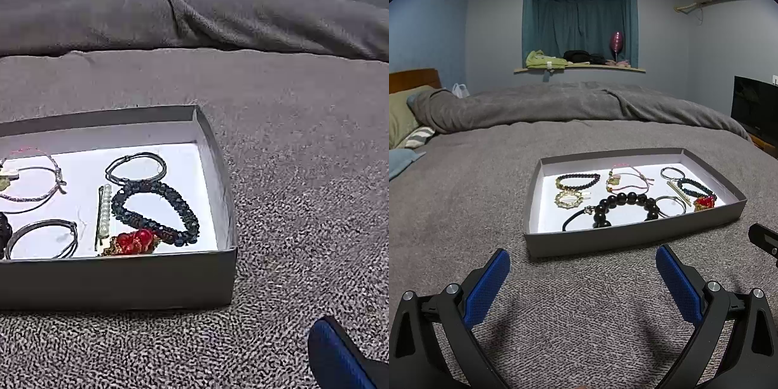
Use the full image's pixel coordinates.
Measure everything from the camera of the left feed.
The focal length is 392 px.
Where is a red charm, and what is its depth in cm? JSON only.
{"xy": [134, 243], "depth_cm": 20.8}
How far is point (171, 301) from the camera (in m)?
0.185
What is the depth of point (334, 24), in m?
0.620
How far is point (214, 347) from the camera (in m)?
0.165
